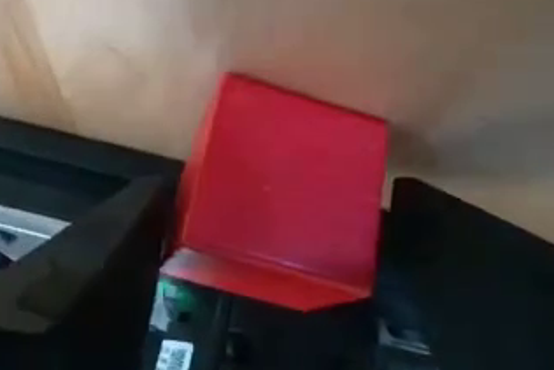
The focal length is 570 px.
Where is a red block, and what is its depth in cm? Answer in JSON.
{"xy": [279, 197], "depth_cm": 8.6}
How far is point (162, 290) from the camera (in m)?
0.14
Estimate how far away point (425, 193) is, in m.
0.10
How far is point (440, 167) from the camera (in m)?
0.11
